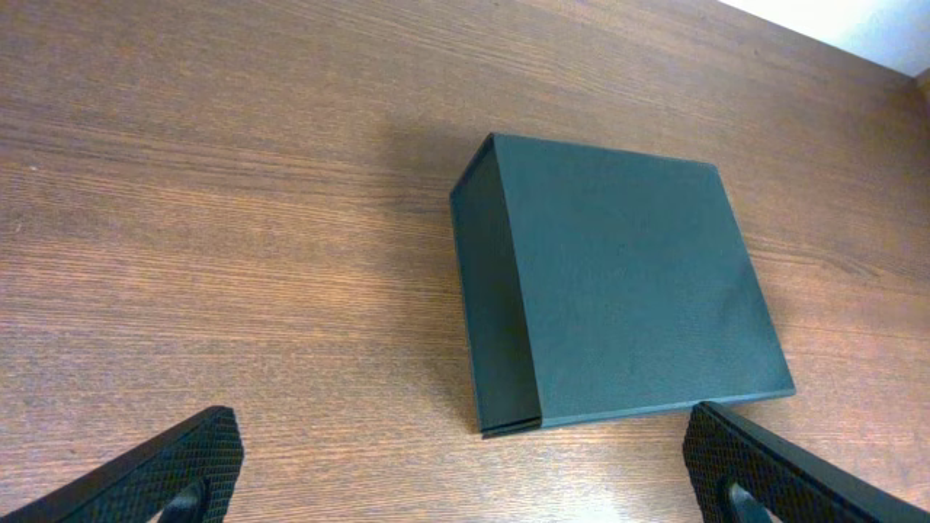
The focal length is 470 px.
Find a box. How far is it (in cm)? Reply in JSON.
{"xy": [621, 329], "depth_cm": 28.1}
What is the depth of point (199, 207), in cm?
29.7
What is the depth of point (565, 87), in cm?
48.0
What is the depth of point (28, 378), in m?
0.23
